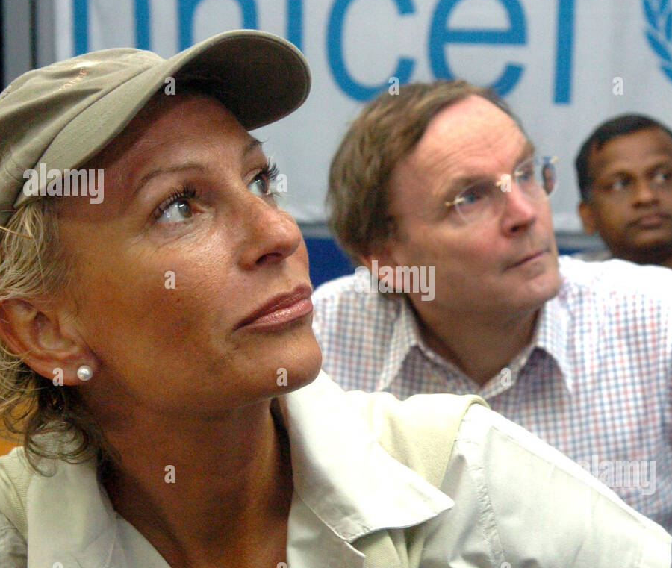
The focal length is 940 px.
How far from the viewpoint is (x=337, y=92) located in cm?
321

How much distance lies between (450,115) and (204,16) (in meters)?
1.61

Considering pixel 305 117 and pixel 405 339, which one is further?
pixel 305 117

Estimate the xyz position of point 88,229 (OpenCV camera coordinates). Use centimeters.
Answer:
(-24, -5, 95)

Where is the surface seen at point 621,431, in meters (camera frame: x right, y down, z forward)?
(0.50, 0.26, 1.62)

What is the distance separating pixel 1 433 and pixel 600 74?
94.5 inches

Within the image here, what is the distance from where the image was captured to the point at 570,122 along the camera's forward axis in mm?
3036

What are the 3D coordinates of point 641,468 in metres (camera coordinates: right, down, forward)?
(0.53, 0.32, 1.59)

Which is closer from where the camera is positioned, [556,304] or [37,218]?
[37,218]

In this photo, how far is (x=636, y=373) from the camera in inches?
64.3

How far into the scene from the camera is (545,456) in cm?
101

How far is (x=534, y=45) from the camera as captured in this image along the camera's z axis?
301 centimetres

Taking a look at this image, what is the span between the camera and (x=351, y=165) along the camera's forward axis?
203 cm

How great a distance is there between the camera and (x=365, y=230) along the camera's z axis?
6.58 ft

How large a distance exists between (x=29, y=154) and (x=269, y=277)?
0.86ft

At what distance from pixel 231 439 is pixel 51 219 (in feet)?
0.96

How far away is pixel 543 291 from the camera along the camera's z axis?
1710mm

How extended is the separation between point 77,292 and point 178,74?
24 centimetres

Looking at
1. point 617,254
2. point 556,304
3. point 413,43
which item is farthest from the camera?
point 413,43

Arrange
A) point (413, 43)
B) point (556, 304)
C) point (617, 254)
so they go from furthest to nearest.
point (413, 43) > point (617, 254) > point (556, 304)

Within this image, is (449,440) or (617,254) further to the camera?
(617,254)

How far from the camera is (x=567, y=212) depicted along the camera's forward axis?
120 inches

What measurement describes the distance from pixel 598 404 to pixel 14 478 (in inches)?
40.6
